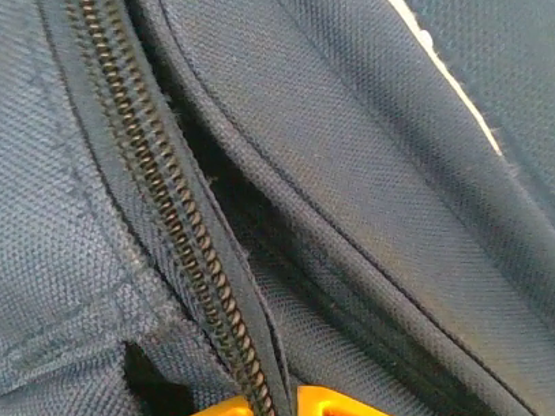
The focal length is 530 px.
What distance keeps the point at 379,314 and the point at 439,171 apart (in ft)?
0.145

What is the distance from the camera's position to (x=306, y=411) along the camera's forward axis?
81 mm

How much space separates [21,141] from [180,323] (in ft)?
0.117

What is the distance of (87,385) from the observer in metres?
0.086

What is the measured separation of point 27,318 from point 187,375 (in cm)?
2.7

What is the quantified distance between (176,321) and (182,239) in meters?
0.014

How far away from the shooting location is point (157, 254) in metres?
0.079

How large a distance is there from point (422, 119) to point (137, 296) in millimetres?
85

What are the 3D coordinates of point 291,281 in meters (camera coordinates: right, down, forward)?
(0.003, 0.015, 0.109)

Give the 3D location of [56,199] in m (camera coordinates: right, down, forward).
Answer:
(-0.032, -0.001, 0.078)

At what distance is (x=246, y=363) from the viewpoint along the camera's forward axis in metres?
0.073

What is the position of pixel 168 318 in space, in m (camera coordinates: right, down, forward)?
(-0.016, 0.016, 0.079)

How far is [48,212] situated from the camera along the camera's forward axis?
0.259ft

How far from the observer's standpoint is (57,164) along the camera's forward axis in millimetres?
78

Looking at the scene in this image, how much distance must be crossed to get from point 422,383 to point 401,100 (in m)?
0.067

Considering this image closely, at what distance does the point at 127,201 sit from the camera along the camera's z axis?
0.077 metres

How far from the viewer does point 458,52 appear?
155 mm

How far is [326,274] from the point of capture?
0.352 ft
